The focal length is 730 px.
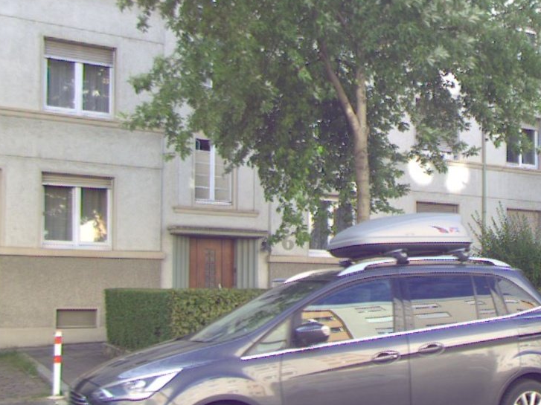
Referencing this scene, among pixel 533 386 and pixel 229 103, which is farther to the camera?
pixel 229 103

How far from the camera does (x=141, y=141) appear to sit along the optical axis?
1845 cm

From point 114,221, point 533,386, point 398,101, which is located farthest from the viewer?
point 114,221

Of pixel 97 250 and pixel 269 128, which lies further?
pixel 97 250

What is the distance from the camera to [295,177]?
12.7 m

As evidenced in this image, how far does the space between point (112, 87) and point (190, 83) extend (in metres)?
9.01

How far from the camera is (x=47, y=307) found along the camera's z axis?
17190 millimetres

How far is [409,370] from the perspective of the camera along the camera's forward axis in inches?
223

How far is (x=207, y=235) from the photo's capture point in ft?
64.1

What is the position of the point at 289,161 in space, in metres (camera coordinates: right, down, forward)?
(0.34, -0.64, 12.38)

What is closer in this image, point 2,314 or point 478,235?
point 2,314

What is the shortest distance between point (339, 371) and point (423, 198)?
16.9 meters

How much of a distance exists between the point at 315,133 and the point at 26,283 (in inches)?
307

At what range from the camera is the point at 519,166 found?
23.4 m

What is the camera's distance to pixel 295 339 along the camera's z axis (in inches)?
209

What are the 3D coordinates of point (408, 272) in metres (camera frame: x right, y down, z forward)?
(1.18, 0.57, 6.13)

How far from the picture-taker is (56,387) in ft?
34.0

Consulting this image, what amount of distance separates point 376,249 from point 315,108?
6.71 m

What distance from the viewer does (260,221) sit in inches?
775

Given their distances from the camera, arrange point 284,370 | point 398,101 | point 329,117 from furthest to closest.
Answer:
point 329,117 > point 398,101 > point 284,370

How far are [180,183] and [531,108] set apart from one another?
10.2 meters

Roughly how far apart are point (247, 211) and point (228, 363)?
14.4 metres

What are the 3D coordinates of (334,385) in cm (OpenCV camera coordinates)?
(49, 132, 541)
